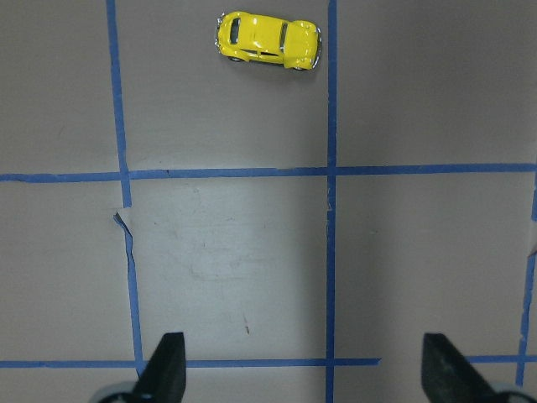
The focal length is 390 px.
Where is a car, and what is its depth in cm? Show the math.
Location: (247, 37)
Edges: (216, 32), (320, 47)
Size in pixels = sqrt((320 - 216)^2 + (47 - 32)^2) = 105 px
Actual size ≈ 11.4 cm
Depth = focal length * actual size / size in pixels = 390 * 11.4 / 105 = 42.3 cm
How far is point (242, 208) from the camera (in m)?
0.464
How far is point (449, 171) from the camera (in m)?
0.454
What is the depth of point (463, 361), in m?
0.123
